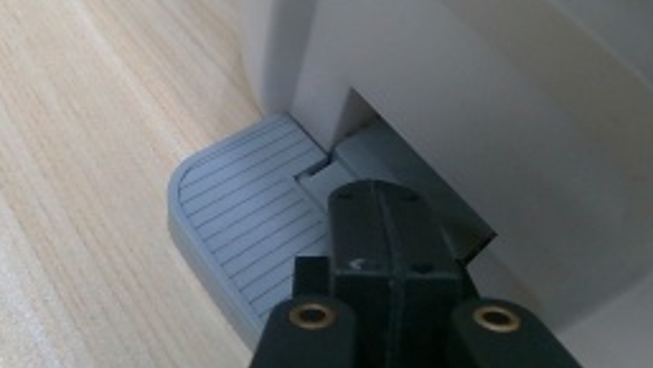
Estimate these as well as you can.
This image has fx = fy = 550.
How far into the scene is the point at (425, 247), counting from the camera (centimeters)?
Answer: About 7.7 cm
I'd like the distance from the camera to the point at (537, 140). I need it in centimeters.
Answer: About 8.0 cm
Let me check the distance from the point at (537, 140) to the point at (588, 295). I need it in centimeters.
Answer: About 2.6 cm
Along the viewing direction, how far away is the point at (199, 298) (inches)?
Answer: About 4.4 in
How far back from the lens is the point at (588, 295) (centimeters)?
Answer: About 8.5 cm
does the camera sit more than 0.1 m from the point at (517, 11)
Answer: No
